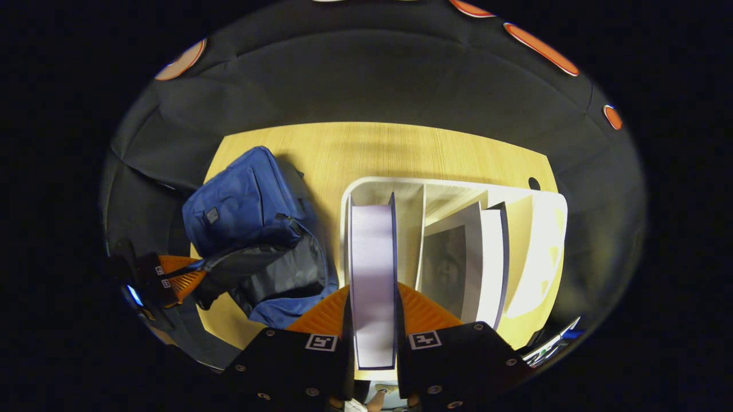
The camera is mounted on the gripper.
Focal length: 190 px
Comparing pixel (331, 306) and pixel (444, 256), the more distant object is pixel (444, 256).
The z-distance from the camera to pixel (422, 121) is 379 mm.
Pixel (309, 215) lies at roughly 322 mm from the camera.
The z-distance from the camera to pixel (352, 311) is 109 mm.
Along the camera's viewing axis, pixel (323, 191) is 399 mm out.
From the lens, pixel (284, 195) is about 293 mm away.
